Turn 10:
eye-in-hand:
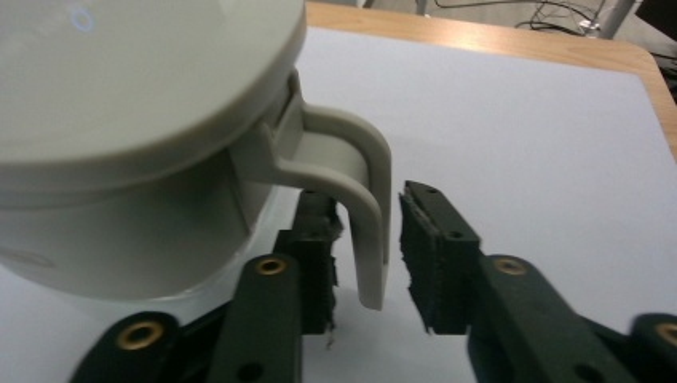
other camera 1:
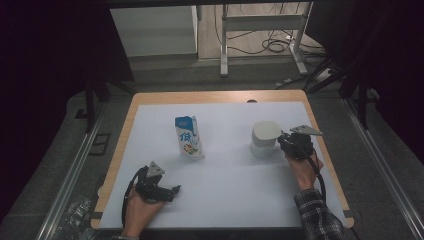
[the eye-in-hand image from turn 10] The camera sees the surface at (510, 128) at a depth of 0.221 m.
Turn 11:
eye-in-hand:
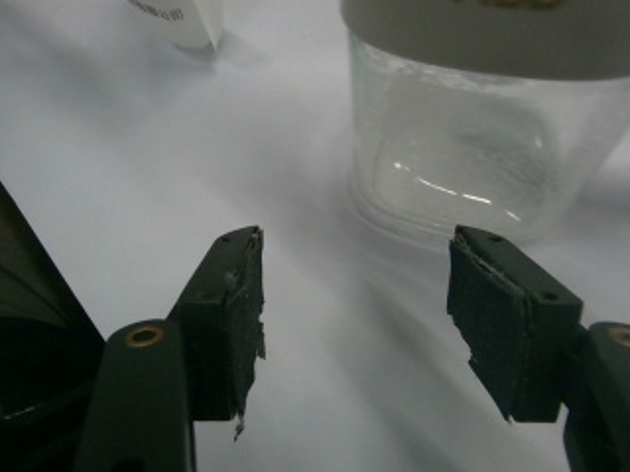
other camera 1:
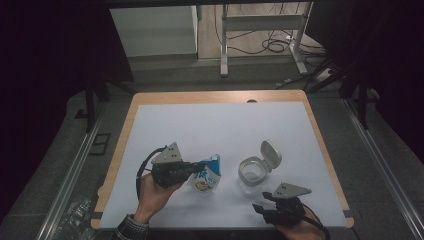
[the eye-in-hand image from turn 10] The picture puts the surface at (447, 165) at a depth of 0.201 m.
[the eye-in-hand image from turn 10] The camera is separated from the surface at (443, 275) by 0.074 m.
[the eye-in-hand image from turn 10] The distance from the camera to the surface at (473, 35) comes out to 0.328 m.
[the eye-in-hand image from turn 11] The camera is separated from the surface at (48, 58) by 0.226 m.
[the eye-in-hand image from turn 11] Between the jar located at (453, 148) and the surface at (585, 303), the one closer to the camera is the surface at (585, 303).
